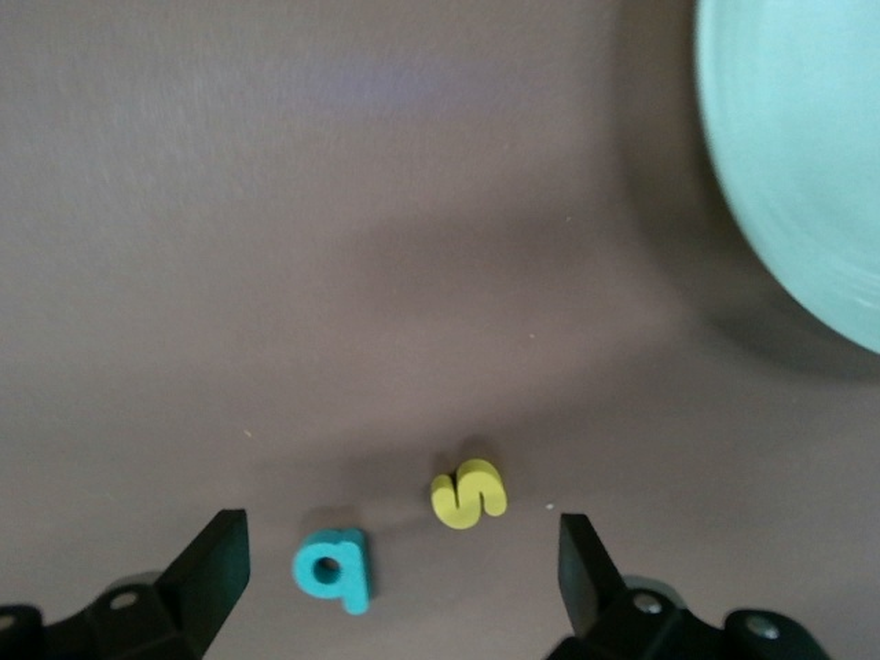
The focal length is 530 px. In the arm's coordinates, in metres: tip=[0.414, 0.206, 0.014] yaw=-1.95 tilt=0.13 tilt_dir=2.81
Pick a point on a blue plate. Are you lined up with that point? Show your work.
Blue plate: pixel (787, 68)
Going straight down, the gripper lands at: (411, 484)
Offset right in the image: about 0.107 m
Offset up in the image: about 0.132 m
Image right, in the arm's axes = (cos(yaw), sin(yaw)) = (cos(-1.95), sin(-1.95)) = (-0.370, -0.929)
Image up, in the arm's axes = (-sin(yaw), cos(yaw)) = (0.929, -0.370)
Move = offset right * image right + offset up * image up = 0.107 * (-0.370, -0.929) + 0.132 * (0.929, -0.370) = (0.083, -0.148) m
Goal = tip + move = (0.414, 0.206) + (0.083, -0.148) = (0.497, 0.058) m
Length of the move = sqrt(0.083^2 + (-0.148)^2) = 0.170 m
Lined up (within 0.02 m)? 0.170 >= 0.02, so no
